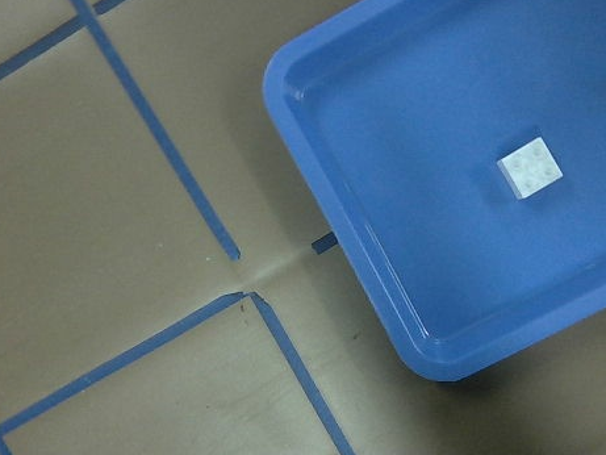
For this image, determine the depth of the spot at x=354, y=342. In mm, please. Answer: 462 mm
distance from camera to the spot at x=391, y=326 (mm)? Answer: 428 mm
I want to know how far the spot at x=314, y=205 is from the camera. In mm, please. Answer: 464 mm
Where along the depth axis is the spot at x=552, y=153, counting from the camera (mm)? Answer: 440 mm
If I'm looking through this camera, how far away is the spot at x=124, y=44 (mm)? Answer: 481 mm
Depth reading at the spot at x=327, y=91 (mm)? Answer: 460 mm
